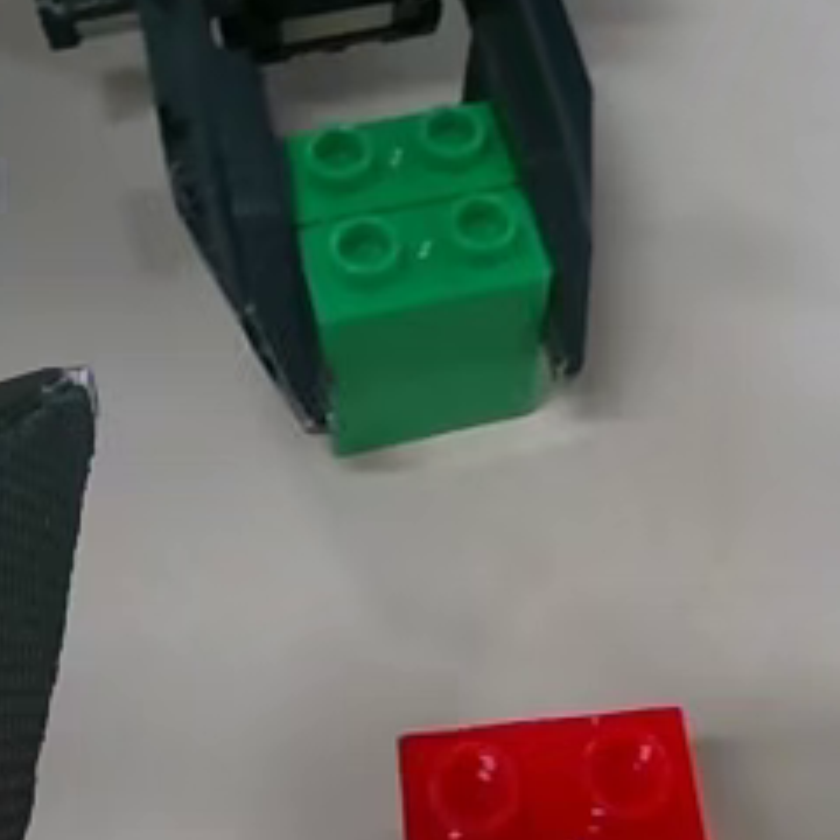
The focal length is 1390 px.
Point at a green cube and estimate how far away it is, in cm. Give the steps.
Position in the image: (432, 295)
Edges: (322, 339), (546, 298)
Apparent span = sqrt((546 - 322)^2 + (339 - 298)^2) = 228 px
Actual span ≈ 2.9 cm
Distance from the camera = focal length * actual span / apparent span = 1390 * 2.9 / 228 = 17.7 cm
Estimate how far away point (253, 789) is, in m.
0.172
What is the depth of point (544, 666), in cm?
18.1
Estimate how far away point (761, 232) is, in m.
0.220
